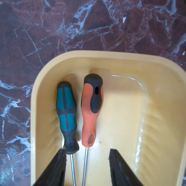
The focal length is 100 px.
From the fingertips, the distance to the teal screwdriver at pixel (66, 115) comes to 6.0 centimetres.
